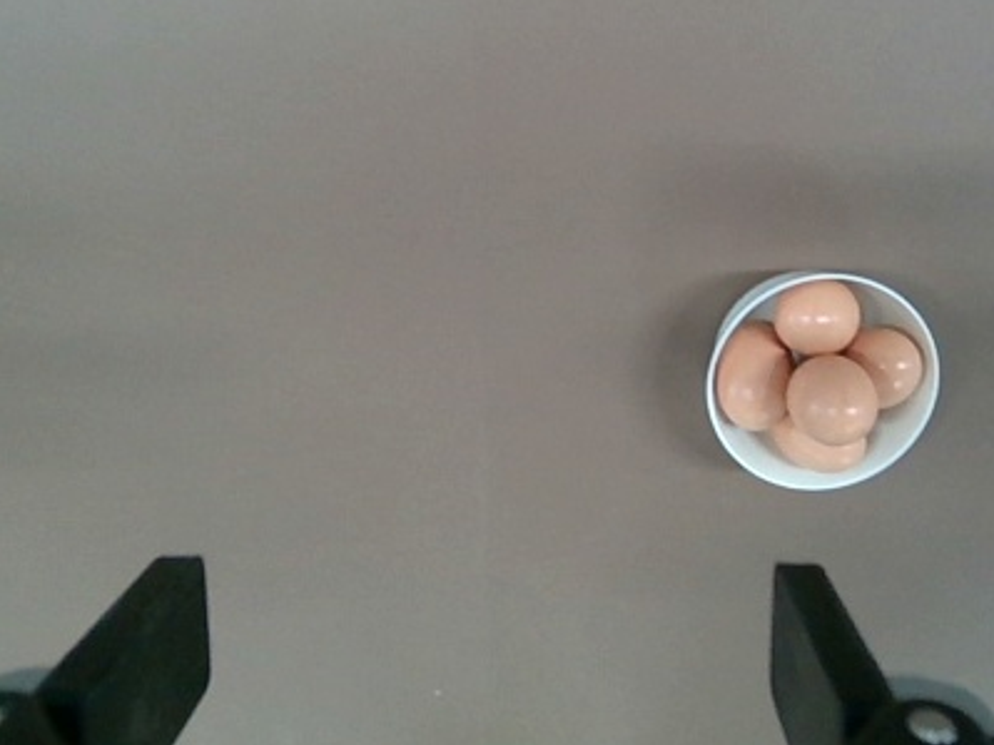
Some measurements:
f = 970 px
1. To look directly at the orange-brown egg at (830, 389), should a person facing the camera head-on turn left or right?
Left.
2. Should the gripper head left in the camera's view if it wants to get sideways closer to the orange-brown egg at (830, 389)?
No.
